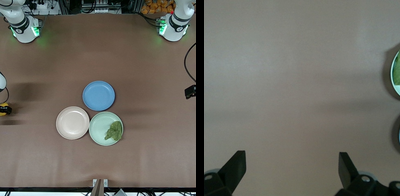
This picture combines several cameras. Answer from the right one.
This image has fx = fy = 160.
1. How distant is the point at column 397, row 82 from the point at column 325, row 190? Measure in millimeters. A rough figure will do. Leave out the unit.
439
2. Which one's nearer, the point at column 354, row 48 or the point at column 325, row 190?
point at column 354, row 48
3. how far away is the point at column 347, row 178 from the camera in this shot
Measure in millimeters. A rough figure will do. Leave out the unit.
118
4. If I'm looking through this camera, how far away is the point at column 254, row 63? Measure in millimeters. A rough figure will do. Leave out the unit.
486
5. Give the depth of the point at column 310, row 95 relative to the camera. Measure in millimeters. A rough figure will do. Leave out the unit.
503
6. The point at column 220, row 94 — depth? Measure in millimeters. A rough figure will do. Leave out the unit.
504
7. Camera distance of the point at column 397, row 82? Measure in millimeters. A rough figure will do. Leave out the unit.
469
